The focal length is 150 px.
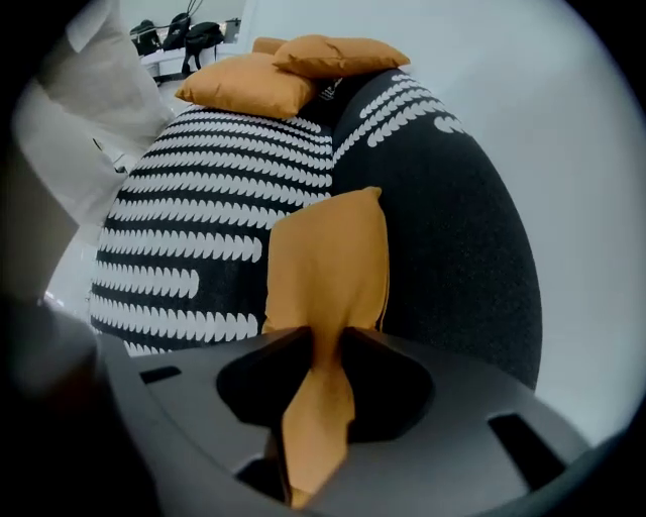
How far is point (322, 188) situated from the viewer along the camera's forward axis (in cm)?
34.4

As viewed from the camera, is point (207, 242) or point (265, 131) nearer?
point (207, 242)

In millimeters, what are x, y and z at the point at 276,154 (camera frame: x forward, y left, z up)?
(318, 120, 240)

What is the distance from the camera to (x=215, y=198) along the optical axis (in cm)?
23.7

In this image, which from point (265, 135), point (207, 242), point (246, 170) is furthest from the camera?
point (265, 135)

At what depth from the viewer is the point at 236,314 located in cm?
20.0

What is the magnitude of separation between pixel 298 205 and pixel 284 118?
33.5cm

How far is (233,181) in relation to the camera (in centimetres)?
26.0

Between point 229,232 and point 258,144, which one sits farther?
point 258,144

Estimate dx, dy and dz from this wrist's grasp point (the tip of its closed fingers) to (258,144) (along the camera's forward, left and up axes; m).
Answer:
(0.200, 0.157, 0.322)

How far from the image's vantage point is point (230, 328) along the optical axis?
18.9cm

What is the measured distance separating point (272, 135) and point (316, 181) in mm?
185

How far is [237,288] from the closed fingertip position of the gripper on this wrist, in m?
0.167

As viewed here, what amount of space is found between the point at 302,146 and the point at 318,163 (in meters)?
0.068

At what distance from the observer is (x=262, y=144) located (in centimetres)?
31.1

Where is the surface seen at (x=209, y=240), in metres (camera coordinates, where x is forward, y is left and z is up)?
(0.215, 0.192, 0.023)

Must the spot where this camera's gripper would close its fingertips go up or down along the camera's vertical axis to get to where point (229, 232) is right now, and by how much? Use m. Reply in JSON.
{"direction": "up", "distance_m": 0.091}

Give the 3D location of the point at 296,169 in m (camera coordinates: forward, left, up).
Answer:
(0.329, 0.070, 0.203)

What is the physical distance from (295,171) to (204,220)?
0.222 metres

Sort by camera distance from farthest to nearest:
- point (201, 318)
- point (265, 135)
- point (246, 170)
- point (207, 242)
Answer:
point (265, 135), point (246, 170), point (207, 242), point (201, 318)

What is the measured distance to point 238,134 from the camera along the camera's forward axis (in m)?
0.293

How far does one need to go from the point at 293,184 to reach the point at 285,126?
0.231m

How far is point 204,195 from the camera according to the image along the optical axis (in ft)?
0.754

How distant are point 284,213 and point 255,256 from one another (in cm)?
10.1

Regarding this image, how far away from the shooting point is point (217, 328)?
0.599ft

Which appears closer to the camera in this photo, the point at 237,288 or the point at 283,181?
the point at 237,288
